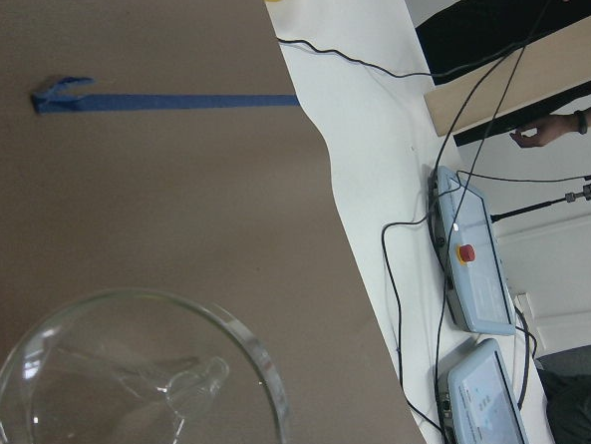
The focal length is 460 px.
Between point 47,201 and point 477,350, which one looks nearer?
point 47,201

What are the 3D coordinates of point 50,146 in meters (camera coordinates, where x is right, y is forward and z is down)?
(-0.120, 0.228, -0.037)

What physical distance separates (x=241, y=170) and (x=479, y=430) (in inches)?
21.88

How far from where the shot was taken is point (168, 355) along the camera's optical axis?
9.45 inches

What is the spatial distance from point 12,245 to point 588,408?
109.1 centimetres

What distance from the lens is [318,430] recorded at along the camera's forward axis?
310mm

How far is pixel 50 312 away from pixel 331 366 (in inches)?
7.82

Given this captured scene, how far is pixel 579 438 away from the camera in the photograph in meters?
0.928

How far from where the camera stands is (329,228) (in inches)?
15.03

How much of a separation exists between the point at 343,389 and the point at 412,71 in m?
0.730

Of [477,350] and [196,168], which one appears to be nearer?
[196,168]

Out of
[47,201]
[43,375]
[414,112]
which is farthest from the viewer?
[414,112]

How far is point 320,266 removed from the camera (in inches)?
14.15

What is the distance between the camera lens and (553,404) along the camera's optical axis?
977mm

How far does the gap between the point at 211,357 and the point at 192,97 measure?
0.168 m

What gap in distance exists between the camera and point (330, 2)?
72.2 centimetres

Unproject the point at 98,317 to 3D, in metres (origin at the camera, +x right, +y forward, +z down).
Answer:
(-0.093, 0.220, 0.045)

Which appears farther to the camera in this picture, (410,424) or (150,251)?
(410,424)

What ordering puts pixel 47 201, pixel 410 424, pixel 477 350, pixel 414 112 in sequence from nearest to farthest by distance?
pixel 47 201, pixel 410 424, pixel 477 350, pixel 414 112

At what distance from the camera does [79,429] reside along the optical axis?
0.203m

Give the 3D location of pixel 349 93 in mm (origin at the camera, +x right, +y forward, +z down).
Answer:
(80, 688, -191)

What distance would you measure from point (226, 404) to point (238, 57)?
248mm

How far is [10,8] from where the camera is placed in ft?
0.757
